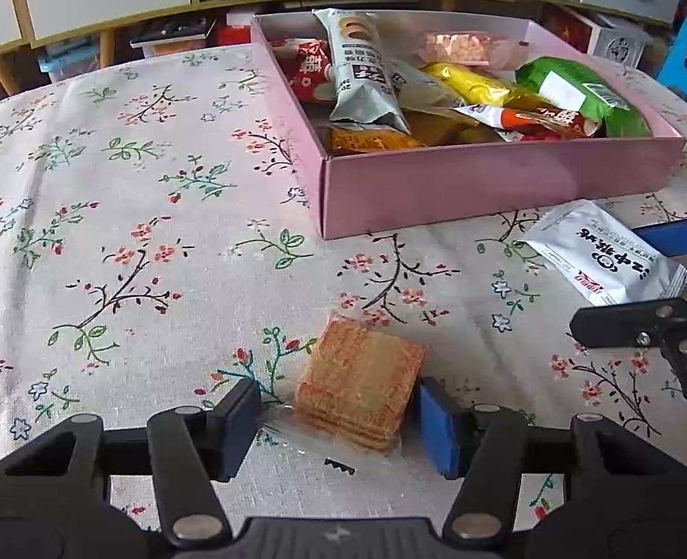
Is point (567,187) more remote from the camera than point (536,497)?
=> yes
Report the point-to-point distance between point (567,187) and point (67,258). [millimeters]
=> 264
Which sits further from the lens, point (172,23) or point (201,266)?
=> point (172,23)
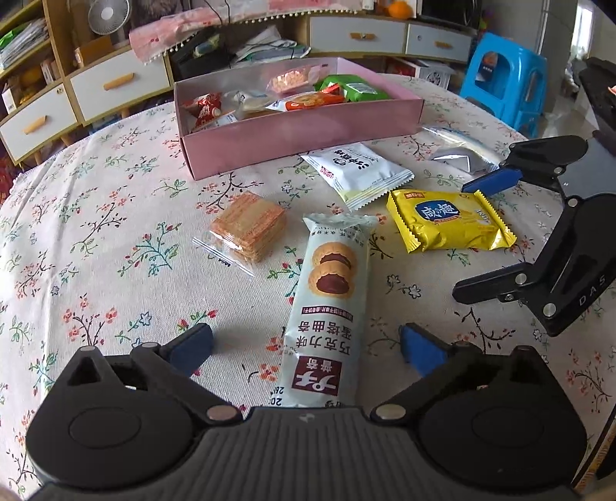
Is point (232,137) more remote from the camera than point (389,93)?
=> no
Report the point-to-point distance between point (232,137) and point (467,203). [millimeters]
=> 190
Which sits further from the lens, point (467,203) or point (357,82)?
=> point (357,82)
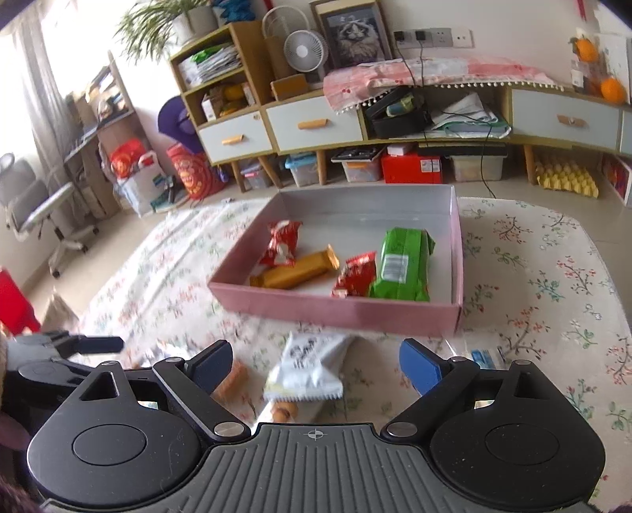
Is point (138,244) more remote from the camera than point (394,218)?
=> yes
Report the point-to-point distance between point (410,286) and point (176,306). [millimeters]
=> 294
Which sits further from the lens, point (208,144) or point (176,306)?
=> point (208,144)
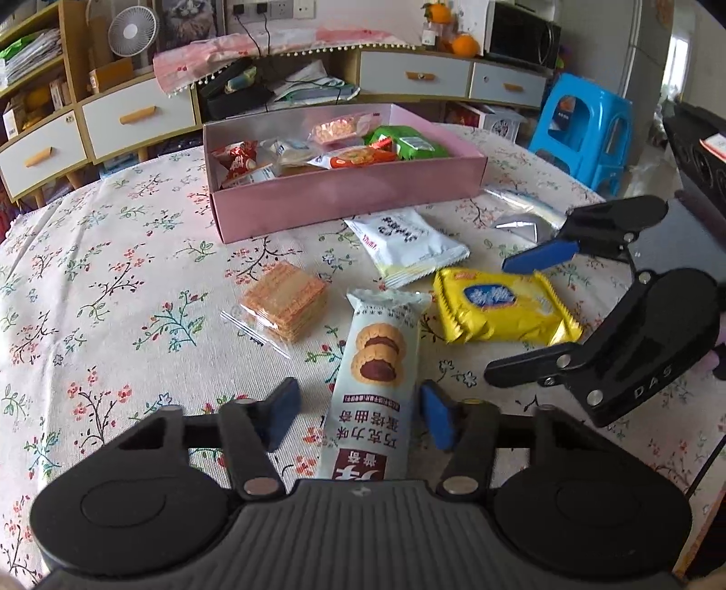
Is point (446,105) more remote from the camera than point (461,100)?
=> yes
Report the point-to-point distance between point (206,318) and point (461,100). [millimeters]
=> 1364
